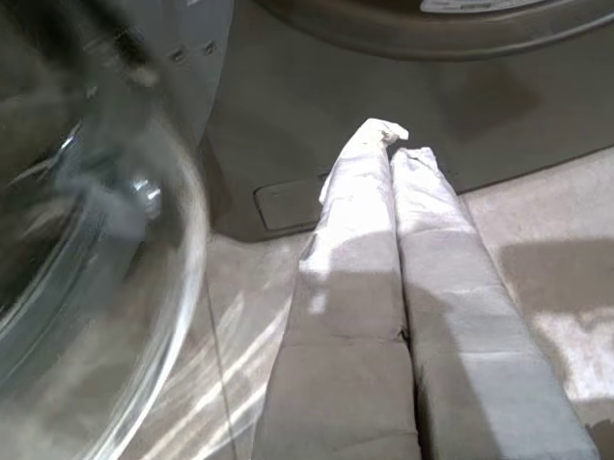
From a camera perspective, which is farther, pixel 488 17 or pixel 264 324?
pixel 264 324

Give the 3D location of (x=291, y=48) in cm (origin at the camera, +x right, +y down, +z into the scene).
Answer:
(-1.2, -13.7, 46.3)

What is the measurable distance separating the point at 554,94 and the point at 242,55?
13.49 inches

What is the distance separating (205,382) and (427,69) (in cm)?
42.8

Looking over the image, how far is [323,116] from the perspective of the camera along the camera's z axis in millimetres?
555

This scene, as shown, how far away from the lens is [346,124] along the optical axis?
57.4 cm

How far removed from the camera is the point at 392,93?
54.5cm

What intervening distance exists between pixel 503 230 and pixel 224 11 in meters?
0.535

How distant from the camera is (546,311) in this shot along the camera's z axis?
72.3 cm

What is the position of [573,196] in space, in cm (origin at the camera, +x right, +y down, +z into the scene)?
(34.0, -4.4, 77.8)

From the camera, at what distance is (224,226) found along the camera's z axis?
0.733m

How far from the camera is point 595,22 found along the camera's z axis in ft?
1.719

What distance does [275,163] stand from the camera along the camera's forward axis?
2.000 ft

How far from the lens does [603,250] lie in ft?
2.447

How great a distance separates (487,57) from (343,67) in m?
0.130

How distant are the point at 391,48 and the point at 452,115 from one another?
135 millimetres

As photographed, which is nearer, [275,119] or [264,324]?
[275,119]

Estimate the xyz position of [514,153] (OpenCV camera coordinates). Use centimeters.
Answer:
(24.2, -9.0, 71.7)

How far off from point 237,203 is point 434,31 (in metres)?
0.280

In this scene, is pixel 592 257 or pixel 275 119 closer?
pixel 275 119

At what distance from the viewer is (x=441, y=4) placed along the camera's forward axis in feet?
1.638
